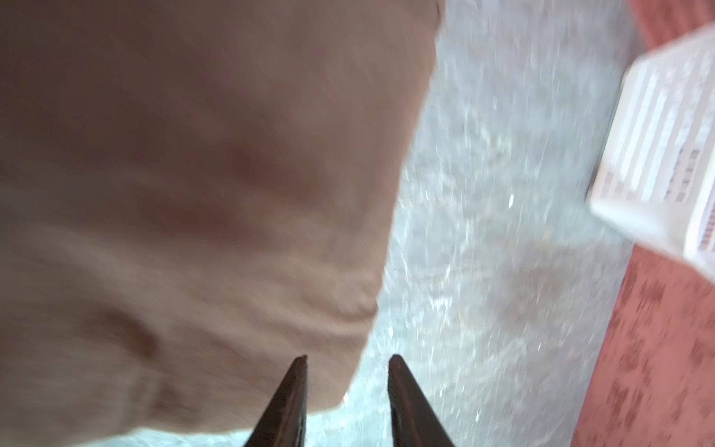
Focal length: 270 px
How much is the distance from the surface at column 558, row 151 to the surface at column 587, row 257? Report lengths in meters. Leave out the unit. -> 0.21
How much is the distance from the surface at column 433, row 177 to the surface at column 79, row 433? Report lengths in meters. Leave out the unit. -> 0.25
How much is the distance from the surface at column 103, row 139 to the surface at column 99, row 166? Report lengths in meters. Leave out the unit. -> 0.01
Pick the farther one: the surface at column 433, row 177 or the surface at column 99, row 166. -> surface at column 433, row 177
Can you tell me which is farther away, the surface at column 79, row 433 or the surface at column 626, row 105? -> surface at column 626, row 105
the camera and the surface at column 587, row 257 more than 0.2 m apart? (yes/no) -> yes
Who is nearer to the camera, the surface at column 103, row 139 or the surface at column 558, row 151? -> surface at column 103, row 139
